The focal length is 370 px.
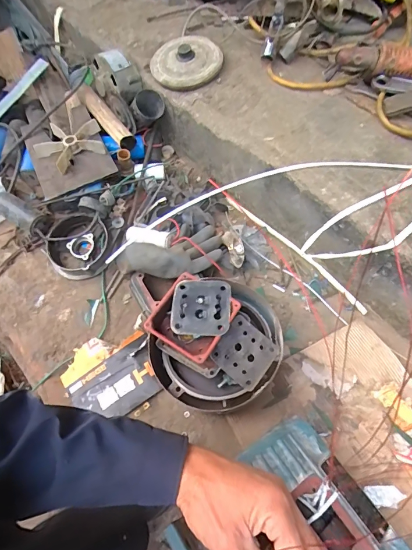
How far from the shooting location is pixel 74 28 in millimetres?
1007

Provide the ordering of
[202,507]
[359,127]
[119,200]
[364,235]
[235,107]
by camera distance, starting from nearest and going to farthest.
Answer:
[202,507] → [364,235] → [359,127] → [235,107] → [119,200]

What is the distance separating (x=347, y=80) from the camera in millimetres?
664

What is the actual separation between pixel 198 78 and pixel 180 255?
37.1cm

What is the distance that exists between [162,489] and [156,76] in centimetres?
72.4

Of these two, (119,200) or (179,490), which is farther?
(119,200)

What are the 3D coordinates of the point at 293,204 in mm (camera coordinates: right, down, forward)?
(150, -121, 635)

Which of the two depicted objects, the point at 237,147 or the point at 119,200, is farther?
the point at 119,200

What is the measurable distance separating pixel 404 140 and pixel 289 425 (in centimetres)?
47.8

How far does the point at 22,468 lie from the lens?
0.988 feet

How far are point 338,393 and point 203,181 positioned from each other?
1.662 ft

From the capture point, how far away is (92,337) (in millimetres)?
665

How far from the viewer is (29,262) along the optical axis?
76.3 cm

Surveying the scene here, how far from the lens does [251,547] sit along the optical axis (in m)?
0.288

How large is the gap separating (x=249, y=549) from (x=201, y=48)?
2.658 ft

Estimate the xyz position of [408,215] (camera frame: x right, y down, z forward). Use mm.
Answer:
(289, -85, 531)

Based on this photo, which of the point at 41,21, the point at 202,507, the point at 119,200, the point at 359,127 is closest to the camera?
the point at 202,507

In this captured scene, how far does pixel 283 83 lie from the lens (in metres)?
0.700

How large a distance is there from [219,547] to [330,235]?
1.527 ft

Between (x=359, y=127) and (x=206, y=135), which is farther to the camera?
(x=206, y=135)

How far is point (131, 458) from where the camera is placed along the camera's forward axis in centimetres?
31.7

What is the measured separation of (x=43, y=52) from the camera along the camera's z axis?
100.3 cm

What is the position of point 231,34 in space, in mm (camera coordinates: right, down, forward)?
(51, -488, 755)
